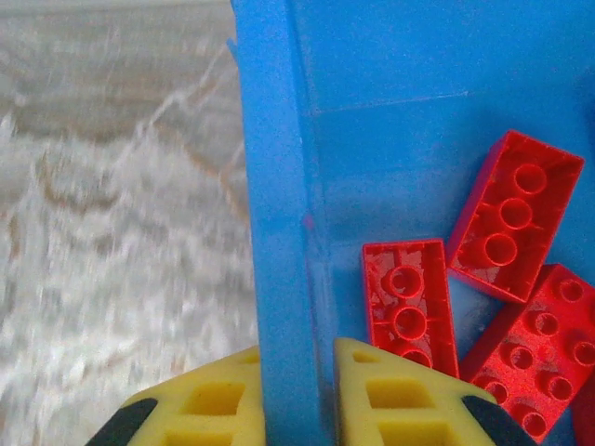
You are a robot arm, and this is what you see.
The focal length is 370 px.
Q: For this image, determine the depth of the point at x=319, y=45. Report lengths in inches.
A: 5.0
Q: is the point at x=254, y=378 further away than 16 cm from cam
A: no
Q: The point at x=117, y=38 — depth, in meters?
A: 0.209
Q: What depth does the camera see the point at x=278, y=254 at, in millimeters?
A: 60
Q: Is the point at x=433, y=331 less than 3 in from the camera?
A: no
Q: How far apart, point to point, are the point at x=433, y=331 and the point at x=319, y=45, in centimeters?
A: 11.4
